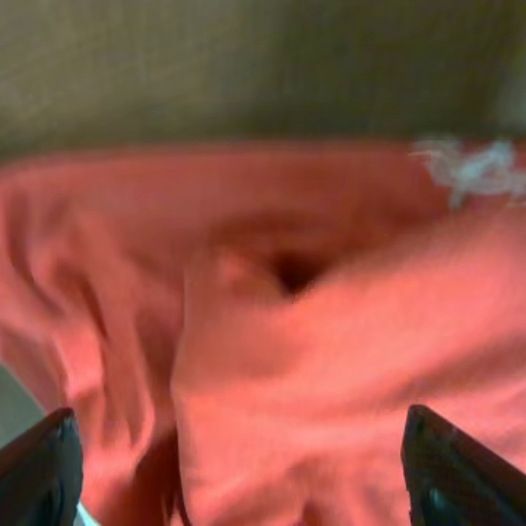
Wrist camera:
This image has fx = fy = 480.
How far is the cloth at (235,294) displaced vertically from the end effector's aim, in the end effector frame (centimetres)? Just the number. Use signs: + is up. +1.8
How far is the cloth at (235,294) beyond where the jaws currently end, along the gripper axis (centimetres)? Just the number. 2.5
